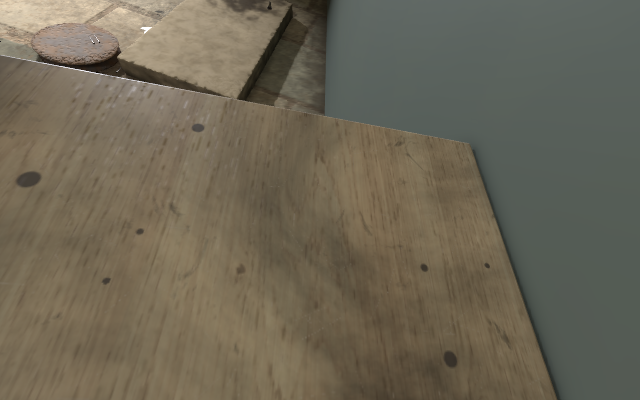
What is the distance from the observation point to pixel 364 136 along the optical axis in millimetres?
323

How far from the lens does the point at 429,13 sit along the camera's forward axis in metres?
0.524

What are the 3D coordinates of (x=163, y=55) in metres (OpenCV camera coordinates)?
(-0.823, -0.760, 1.483)

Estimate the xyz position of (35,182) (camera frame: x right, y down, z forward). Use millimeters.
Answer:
(-219, -13, 217)

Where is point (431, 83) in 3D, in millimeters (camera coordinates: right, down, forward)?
(191, -199, 482)

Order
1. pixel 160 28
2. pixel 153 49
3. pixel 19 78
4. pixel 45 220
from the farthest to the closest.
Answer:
pixel 160 28 → pixel 153 49 → pixel 19 78 → pixel 45 220

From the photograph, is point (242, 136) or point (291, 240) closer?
point (291, 240)

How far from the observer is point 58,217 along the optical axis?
20.8 cm

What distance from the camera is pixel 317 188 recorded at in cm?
27.1

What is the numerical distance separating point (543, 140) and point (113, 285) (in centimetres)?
37.5

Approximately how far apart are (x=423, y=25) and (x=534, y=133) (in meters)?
0.381

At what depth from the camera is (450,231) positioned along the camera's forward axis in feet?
0.916

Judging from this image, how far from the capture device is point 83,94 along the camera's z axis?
0.268 m

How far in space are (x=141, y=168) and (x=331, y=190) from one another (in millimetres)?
168

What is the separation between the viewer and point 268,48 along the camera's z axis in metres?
1.752

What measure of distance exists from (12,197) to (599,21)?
476mm

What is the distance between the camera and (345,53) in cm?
127.9

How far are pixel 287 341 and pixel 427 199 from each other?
0.193 m

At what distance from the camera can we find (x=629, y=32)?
208 mm

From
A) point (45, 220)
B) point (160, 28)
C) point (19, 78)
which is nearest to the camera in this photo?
point (45, 220)

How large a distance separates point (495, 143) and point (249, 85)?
4.918 feet

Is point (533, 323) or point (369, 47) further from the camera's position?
point (369, 47)

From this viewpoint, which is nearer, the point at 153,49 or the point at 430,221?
the point at 430,221
